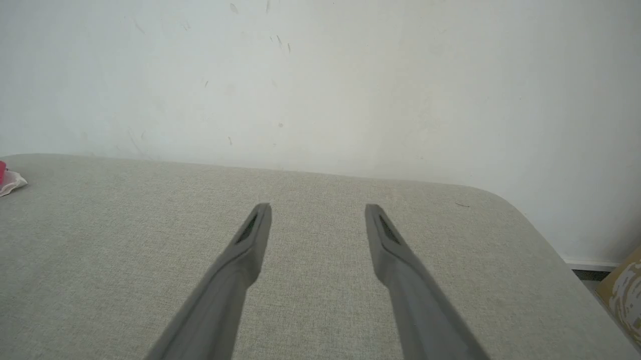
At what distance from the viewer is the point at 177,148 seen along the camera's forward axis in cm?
60.7

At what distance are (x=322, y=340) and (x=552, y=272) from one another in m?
0.29

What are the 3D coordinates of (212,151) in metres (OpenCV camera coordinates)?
(-0.256, -0.069, 0.598)

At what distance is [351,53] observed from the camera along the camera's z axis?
44.0 cm

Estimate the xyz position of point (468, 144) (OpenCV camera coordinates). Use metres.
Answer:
(0.310, -0.073, 0.504)

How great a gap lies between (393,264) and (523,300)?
0.27 metres

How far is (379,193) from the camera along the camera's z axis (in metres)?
0.40

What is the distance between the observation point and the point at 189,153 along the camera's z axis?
1.996ft

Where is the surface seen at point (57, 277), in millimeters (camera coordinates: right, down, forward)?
(-258, 97, 232)

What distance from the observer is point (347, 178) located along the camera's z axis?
0.44 metres

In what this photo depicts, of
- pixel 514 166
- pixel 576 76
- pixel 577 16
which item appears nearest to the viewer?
pixel 577 16

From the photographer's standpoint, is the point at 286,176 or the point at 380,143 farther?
the point at 380,143

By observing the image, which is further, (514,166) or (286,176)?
(514,166)

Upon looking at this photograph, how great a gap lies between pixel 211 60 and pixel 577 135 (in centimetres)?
73.5

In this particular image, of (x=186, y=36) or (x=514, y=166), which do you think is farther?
(x=514, y=166)

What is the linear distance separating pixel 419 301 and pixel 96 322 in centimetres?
27.0

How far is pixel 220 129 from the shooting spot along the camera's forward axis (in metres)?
0.56

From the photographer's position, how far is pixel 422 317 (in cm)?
6.2

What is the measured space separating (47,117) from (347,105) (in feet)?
2.51

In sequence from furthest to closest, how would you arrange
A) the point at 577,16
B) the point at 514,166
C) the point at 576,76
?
1. the point at 514,166
2. the point at 576,76
3. the point at 577,16

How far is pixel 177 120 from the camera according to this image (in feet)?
1.85

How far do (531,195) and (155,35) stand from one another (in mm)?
866

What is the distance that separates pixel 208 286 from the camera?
7.0cm
